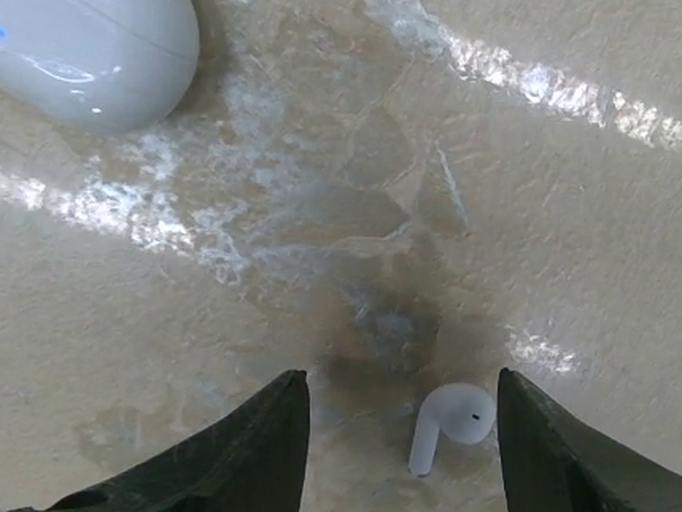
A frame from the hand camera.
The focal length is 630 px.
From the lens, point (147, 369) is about 0.17 meters away.
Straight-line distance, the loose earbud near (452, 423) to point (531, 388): 0.05 meters.
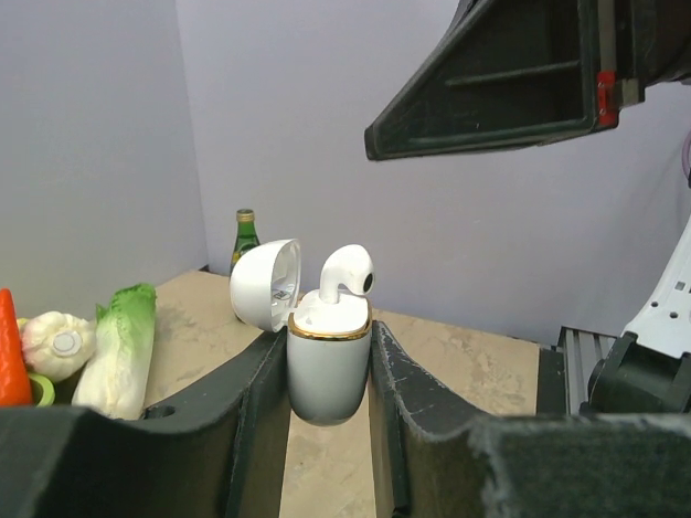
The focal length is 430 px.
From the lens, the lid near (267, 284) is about 0.11 meters away.
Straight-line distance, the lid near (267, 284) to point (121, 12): 0.78 meters.
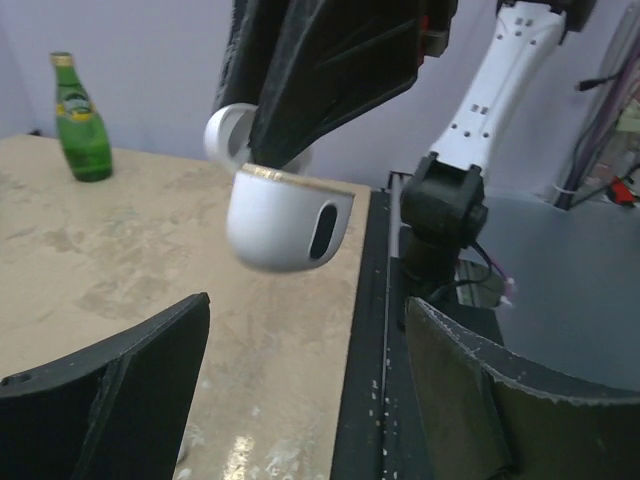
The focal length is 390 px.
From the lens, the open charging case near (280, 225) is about 0.11 meters away.
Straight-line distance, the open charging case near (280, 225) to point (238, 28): 0.07 meters.
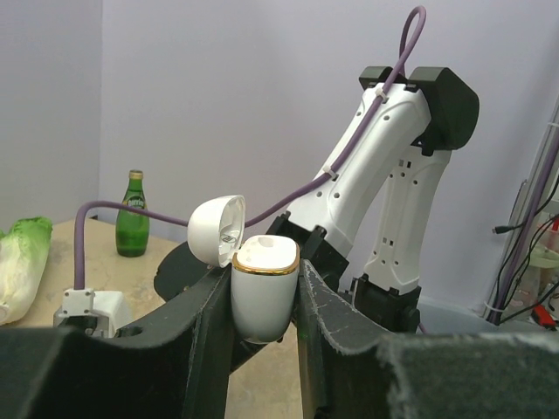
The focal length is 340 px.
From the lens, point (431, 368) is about 0.03 meters away.
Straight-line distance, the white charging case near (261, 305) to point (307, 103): 0.70 meters.
